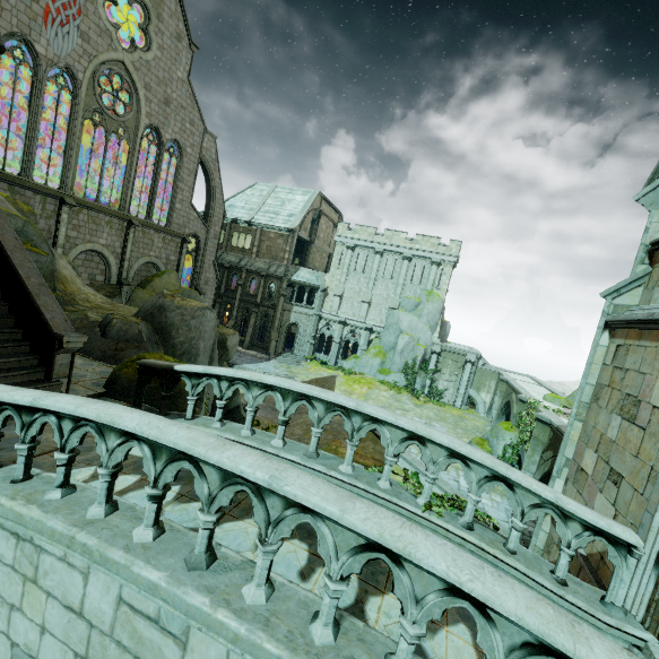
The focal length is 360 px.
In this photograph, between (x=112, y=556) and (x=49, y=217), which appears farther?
(x=49, y=217)

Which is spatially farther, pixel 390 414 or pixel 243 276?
pixel 243 276

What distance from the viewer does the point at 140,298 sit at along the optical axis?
84.7ft

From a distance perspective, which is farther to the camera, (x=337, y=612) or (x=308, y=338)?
(x=308, y=338)

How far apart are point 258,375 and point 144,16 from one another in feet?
99.1

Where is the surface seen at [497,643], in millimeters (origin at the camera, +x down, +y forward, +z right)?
(2311, 2674, 1235)

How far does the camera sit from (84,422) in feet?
13.0

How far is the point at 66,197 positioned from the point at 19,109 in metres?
27.7

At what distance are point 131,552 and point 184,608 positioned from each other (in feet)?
2.62

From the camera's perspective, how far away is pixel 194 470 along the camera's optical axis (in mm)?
3545

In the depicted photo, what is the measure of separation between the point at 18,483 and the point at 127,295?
2581cm

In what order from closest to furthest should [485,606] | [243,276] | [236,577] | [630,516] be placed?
1. [485,606]
2. [236,577]
3. [630,516]
4. [243,276]

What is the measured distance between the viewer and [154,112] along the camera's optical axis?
26360mm

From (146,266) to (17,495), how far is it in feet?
92.5

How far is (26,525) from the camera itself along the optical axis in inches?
148

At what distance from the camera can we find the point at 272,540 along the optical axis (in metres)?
3.28

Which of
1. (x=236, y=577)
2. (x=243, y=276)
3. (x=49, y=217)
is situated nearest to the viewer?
(x=236, y=577)

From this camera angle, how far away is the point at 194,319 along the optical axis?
42.6 ft

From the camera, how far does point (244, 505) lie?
509cm

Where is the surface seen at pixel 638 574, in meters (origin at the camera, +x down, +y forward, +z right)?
(3.39, 5.08, 4.26)

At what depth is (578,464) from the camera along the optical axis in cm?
806

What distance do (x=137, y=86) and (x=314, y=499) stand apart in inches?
1223

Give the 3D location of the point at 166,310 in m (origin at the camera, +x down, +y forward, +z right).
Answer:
(-0.68, 12.65, -5.77)
